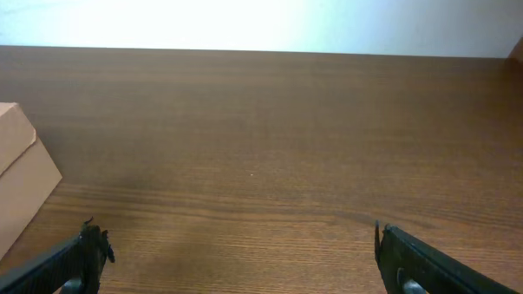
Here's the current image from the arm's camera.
Estimate the distance between the fingertips and the box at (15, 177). The box is 25.6 centimetres away.
